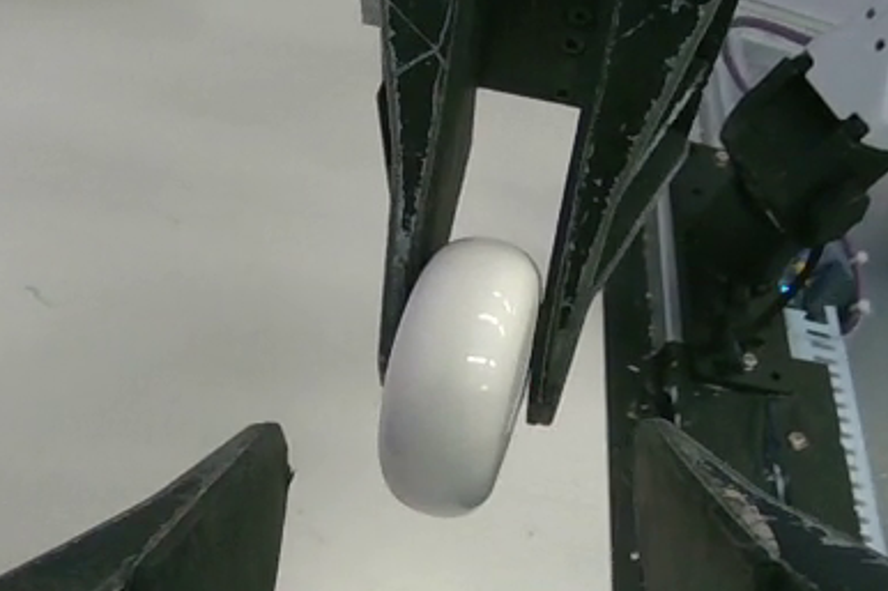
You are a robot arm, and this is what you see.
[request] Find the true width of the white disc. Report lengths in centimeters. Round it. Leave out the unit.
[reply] 2
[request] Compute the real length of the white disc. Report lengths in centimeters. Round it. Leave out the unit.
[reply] 4
